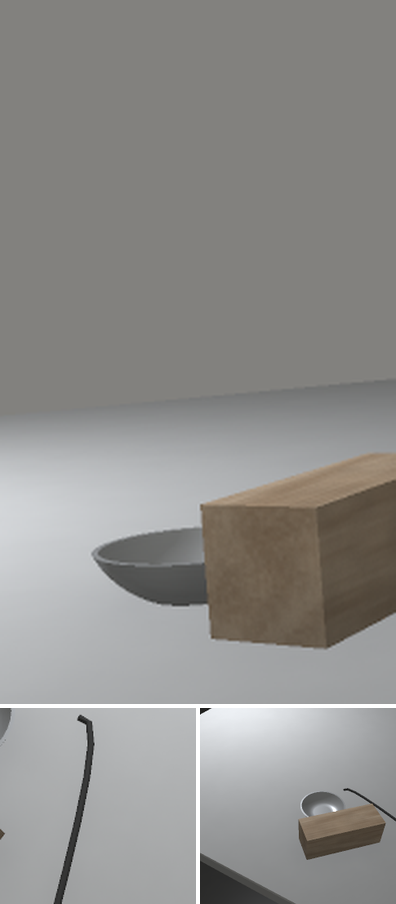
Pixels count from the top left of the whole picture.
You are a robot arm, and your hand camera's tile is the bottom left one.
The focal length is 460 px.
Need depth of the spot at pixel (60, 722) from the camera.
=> 37.6 cm
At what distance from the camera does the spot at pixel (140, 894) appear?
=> 32.1 cm
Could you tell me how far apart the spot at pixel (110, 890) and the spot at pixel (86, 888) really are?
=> 1.6 cm
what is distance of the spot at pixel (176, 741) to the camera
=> 36.0 cm
